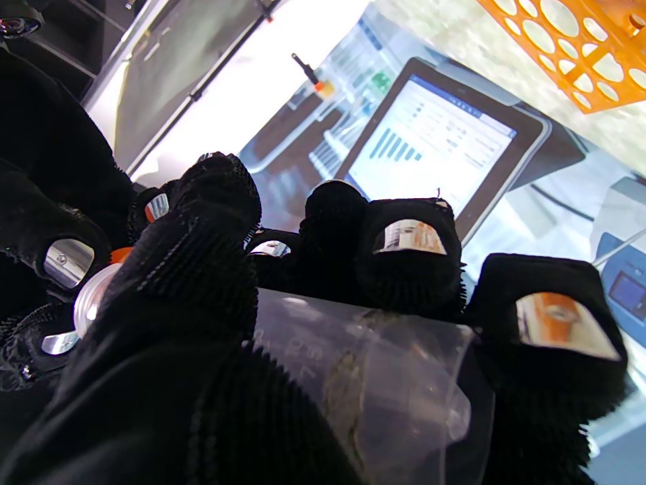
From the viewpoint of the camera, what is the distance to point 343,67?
1052 mm

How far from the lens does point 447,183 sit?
72.7 centimetres

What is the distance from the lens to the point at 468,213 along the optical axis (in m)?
0.678

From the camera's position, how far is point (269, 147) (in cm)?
110.4

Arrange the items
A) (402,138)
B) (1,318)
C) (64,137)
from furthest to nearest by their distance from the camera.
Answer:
(402,138) > (64,137) > (1,318)

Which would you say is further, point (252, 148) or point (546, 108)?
point (252, 148)

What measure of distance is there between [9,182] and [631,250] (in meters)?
0.663

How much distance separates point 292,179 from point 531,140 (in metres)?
0.562

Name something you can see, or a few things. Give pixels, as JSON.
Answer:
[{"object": "tube", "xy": [366, 377]}]

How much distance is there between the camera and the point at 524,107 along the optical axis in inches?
27.32

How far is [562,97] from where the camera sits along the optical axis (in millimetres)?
446

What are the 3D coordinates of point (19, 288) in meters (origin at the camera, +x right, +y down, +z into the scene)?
(-0.122, 0.019, 0.146)

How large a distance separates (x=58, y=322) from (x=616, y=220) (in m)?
0.667

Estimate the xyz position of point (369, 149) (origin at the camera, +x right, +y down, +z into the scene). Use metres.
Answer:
(0.112, -0.223, 0.878)

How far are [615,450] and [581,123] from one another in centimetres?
39.6

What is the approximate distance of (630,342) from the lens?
46.7 cm

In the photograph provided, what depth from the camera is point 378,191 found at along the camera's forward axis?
81.4 cm

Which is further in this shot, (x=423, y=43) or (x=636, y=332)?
(x=423, y=43)
